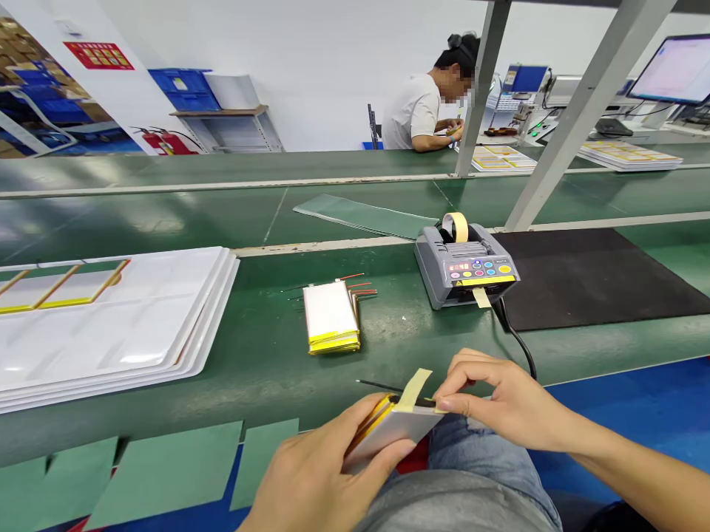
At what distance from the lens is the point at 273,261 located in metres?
0.56

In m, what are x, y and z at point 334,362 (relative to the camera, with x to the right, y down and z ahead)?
(-0.027, 0.192, 0.366)

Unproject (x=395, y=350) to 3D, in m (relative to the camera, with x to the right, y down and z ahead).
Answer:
(0.064, 0.174, 0.357)

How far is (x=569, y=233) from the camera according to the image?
498 millimetres

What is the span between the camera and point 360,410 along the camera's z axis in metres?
0.18

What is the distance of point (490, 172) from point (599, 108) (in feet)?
2.05

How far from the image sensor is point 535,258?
441mm

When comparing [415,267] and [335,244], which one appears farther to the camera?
[335,244]

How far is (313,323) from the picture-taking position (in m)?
0.34

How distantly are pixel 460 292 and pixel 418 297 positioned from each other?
0.358ft

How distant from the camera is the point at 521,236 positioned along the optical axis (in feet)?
1.70

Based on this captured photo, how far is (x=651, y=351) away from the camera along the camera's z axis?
27.4 centimetres

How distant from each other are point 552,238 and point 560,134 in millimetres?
306

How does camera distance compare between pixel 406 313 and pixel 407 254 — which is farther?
pixel 407 254

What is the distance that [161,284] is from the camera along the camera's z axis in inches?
19.11

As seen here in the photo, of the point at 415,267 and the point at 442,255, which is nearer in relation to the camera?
the point at 442,255

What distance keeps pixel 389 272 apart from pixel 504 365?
12.94 inches

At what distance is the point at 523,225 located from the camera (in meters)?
0.50

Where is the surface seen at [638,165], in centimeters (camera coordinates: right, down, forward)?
(123.1, -58.9, 74.9)

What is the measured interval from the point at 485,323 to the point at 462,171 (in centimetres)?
76.8

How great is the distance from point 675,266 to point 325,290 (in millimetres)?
764
